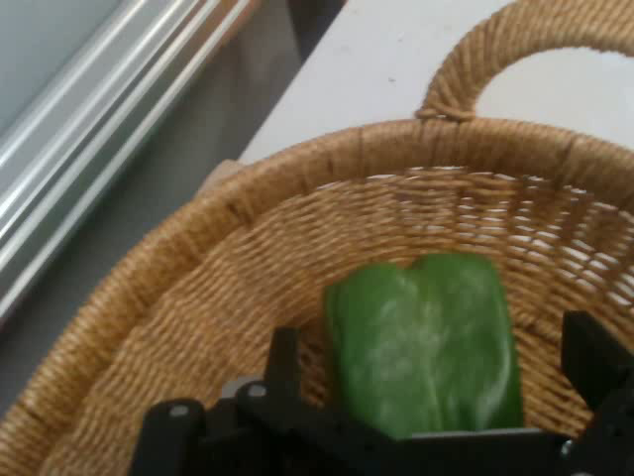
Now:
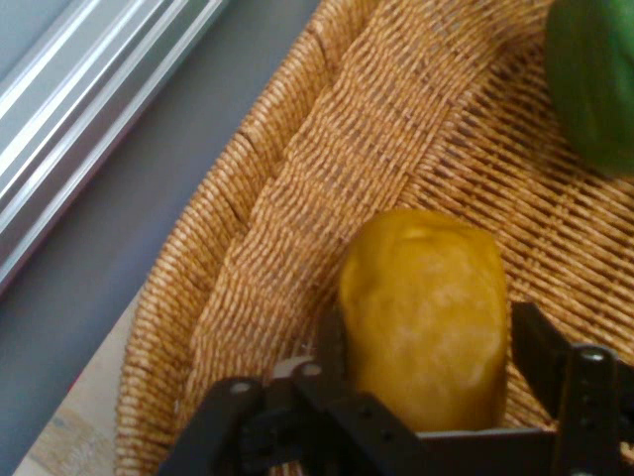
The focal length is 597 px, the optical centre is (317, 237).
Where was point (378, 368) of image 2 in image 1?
out of view
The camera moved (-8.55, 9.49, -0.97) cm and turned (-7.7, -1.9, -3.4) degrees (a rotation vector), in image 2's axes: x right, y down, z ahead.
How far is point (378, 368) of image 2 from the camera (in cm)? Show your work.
Match in image 1: out of view, so can't triangulate
Depth by eye ≈ 15.9 cm
